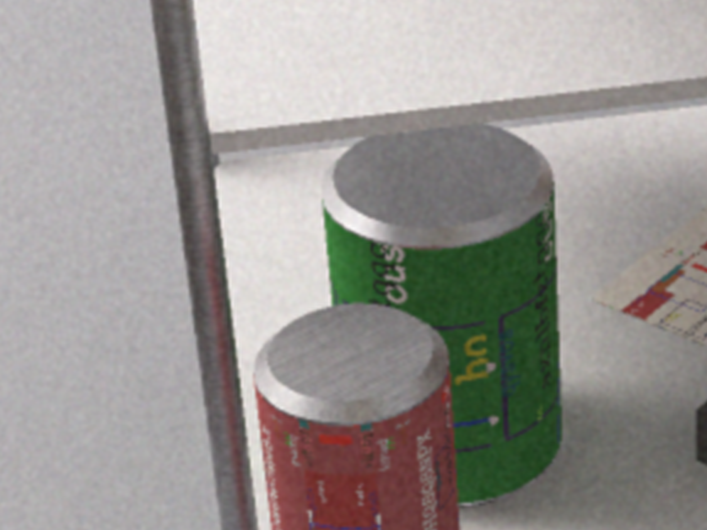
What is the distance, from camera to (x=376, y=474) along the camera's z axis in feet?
2.03

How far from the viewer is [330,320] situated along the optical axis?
2.100 ft

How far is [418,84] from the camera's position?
2.167 ft

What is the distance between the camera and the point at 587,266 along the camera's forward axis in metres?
0.88

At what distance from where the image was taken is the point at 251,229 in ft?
3.02

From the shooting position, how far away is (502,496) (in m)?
0.76
